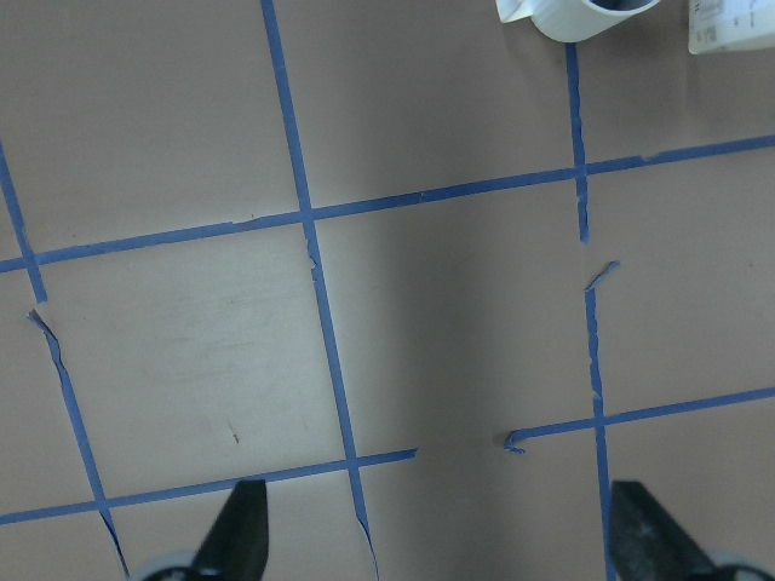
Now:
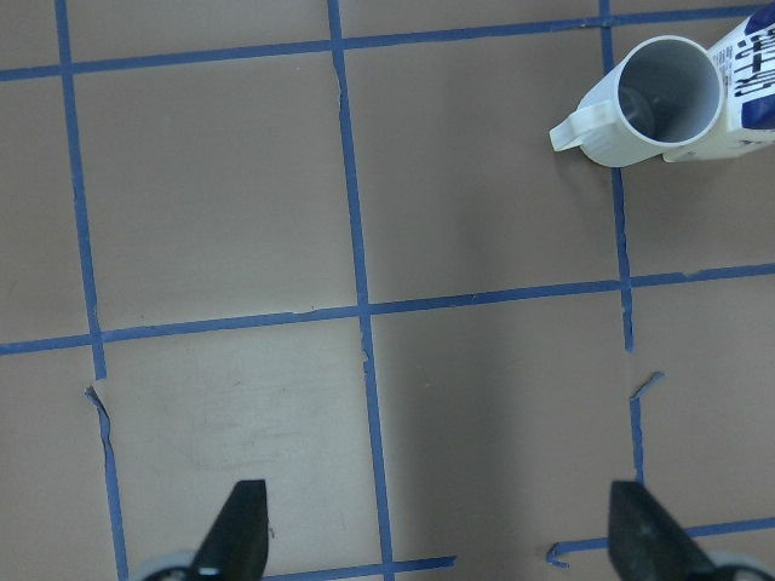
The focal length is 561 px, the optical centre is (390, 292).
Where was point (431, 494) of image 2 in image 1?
[389, 393]
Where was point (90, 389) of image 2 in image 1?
[32, 312]
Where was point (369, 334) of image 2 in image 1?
[315, 240]
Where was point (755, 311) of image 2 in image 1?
[714, 193]
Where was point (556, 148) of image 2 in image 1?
[503, 18]
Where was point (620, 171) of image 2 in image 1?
[575, 47]
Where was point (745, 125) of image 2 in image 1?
out of view
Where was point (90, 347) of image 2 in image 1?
[25, 271]
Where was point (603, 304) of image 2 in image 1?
[557, 194]
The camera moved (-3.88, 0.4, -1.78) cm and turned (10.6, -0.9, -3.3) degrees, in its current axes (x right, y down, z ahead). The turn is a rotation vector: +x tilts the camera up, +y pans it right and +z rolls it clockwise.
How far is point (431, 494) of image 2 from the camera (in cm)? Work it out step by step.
In image 1: (389, 393)
Lens distortion: small
With the camera's turn undone = (389, 393) rotated by (-10.6, 0.9, 3.3) degrees = (389, 505)
Disparity in x = 389 - 431 = -42 px
Pixels from centre = 389 - 390 = -1 px
Depth = (focal length * move right - pixels from centre * move ahead) / disparity = (561 * (-3.88) - (-1) * (-1.78)) / (-42) = (-2176.68 - 1.78) / (-42) = -2178.46 / (-42) = 51.9 cm
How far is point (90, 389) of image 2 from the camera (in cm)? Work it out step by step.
In image 1: (32, 312)
Lens distortion: small
With the camera's turn undone = (32, 312) rotated by (-10.6, 0.9, 3.3) degrees = (34, 396)
Disparity in x = 34 - 90 = -56 px
Pixels from centre = 34 - 390 = -356 px
Depth = (focal length * move right - pixels from centre * move ahead) / disparity = (561 * (-3.88) - (-356) * (-1.78)) / (-56) = (-2176.68 - 633.68) / (-56) = -2810.36 / (-56) = 50.2 cm
